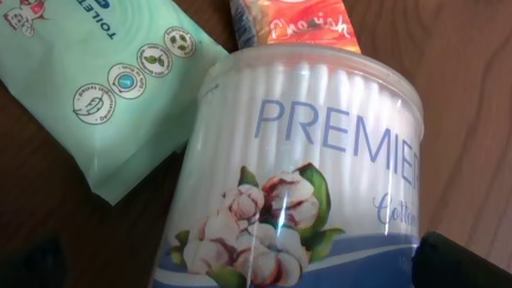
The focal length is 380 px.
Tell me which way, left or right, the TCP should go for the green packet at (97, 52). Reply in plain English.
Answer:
Left, no doubt.
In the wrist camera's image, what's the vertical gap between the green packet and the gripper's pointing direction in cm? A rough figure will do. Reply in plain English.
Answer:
Offset is 3 cm up.
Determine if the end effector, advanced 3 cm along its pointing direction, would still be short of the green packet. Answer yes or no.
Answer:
yes
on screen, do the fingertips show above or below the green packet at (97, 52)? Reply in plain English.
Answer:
The fingertips appear below the green packet at (97, 52) in the image.
